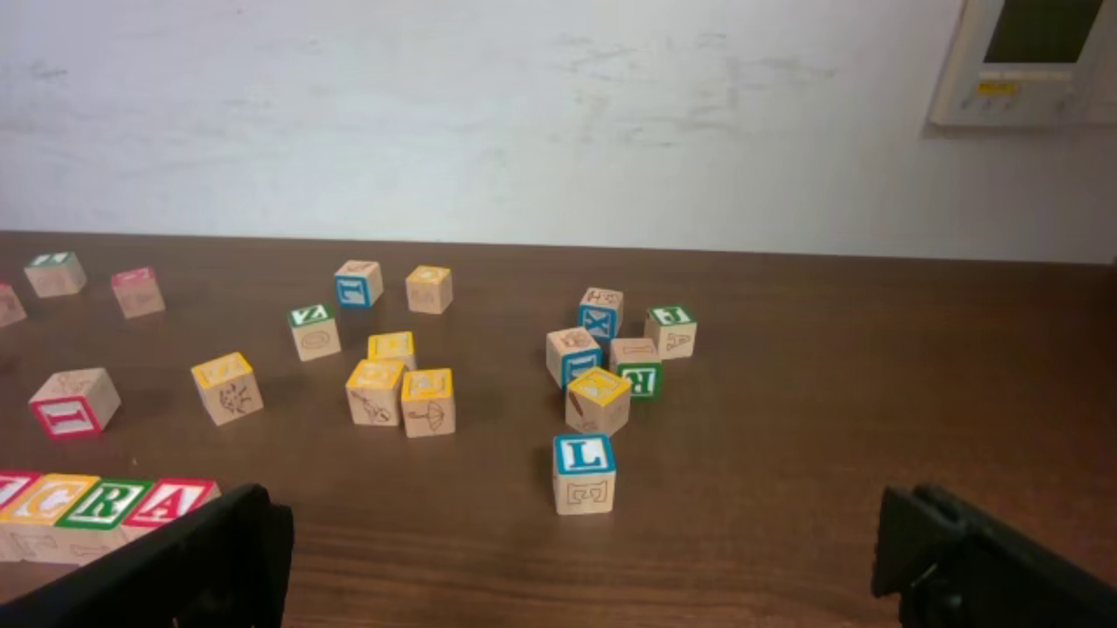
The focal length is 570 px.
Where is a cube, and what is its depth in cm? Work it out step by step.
Pixel: (583, 464)
Edge pixels: (584, 435), (584, 513)
Apparent size = 513 - 435 = 78 px
Physical size ≈ 4.1 cm
Distance = focal length * physical size / apparent size = 570 * 4.1 / 78 = 30.0 cm
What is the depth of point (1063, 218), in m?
0.58
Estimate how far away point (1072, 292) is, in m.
0.55
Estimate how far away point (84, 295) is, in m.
0.52
